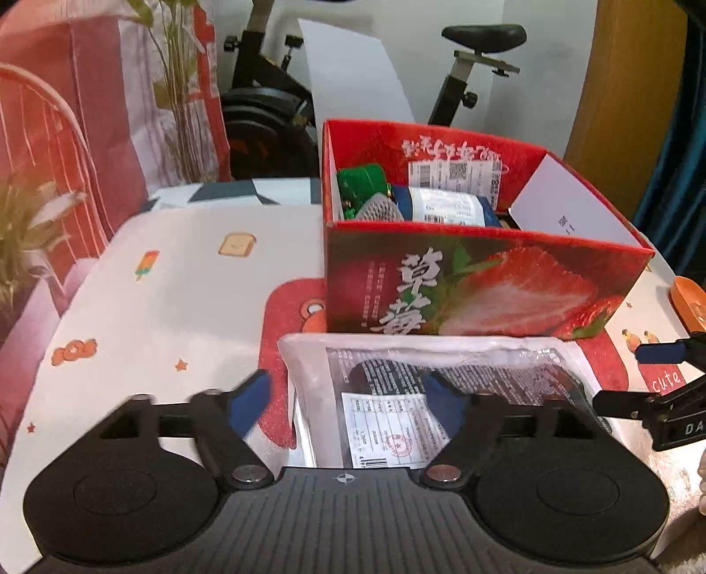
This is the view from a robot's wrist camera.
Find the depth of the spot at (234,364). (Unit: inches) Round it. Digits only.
10
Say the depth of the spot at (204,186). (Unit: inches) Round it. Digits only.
19
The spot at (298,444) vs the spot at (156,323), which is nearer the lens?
spot at (298,444)
